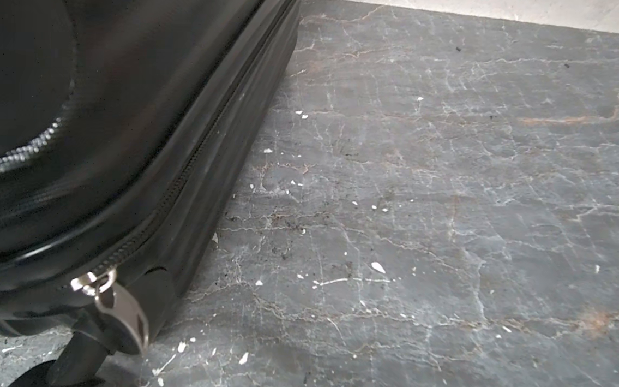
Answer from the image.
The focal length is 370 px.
Query: By how much does the camera's distance to the spot at <373, 84> exceed its distance to the spot at <508, 316>? Answer in a sentence.
Result: The depth offset of the spot at <373, 84> relative to the spot at <508, 316> is 132 millimeters.
Query: need distance the spot at <386, 180> to the spot at <373, 84>
Answer in a sentence.
Result: As the crow flies, the spot at <386, 180> to the spot at <373, 84> is 114 millimeters.
Query: What depth does the camera see the spot at <591, 303> at? Answer in a sentence.
Result: The spot at <591, 303> has a depth from the camera of 251 millimeters.
Query: Depth estimate for the spot at <386, 180>, please. Answer in a sentence.
Result: The distance between the lens and the spot at <386, 180> is 295 millimeters.
Query: How much is the distance from the spot at <508, 316> to the spot at <591, 303>? Answer in a sentence.
Result: The Euclidean distance from the spot at <508, 316> to the spot at <591, 303> measures 52 millimeters.
Query: Which one is closer up, the spot at <521, 266> or the spot at <336, 82>? Answer in a sentence.
Result: In the depth comparison of the spot at <521, 266> and the spot at <336, 82>, the closer one is the spot at <521, 266>.
Query: distance from camera to the spot at <488, 343>? Answer in a sentence.
Result: Looking through the camera, the spot at <488, 343> is about 225 millimeters away.
